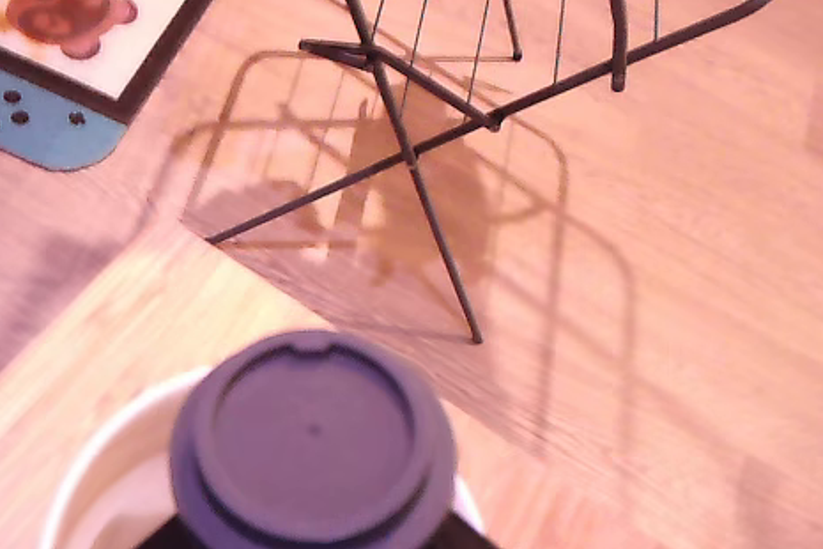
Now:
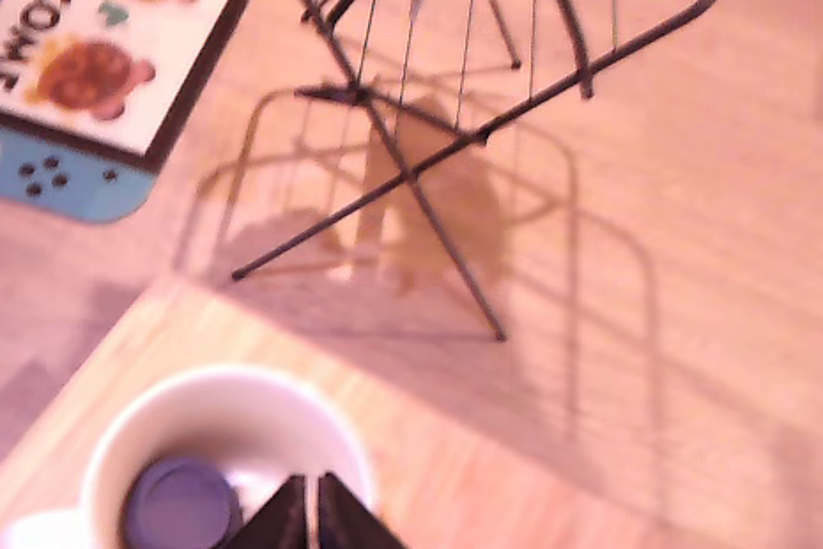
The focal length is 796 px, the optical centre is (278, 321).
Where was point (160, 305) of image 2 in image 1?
[155, 261]
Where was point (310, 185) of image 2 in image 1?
[292, 156]
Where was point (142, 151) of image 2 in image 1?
[114, 97]
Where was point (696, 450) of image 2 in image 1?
[662, 476]
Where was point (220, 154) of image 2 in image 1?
[198, 112]
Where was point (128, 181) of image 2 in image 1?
[95, 128]
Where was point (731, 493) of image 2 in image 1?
[693, 524]
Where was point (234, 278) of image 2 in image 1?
hidden
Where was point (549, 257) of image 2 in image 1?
[532, 261]
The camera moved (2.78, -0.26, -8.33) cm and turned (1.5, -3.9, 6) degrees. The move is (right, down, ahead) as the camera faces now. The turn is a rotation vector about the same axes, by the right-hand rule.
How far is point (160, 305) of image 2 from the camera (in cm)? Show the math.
Match in image 1: (155, 261)
Lens distortion: small
Without the rotation = (155, 261) rotated by (-1.5, 3.9, -6) degrees = (206, 293)
Parallax in x = 206 - 160 = 46 px
Pixels from centre = 206 - 278 = -72 px
Depth = (focal length * move right - pixels from centre * move ahead) / parallax = (796 * 2.78 - (-72) * (-8.33)) / 46 = (2212.88 - 599.76) / 46 = 1613.12 / 46 = 35.1 cm
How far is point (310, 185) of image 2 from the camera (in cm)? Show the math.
Match in image 1: (292, 156)
Lens distortion: small
Without the rotation = (292, 156) rotated by (-1.5, 3.9, -6) degrees = (330, 174)
Parallax in x = 330 - 310 = 20 px
Pixels from centre = 330 - 278 = 52 px
Depth = (focal length * move right - pixels from centre * move ahead) / parallax = (796 * 2.78 - 52 * (-8.33)) / 20 = (2212.88 - (-433.16)) / 20 = 2646.04 / 20 = 132.3 cm
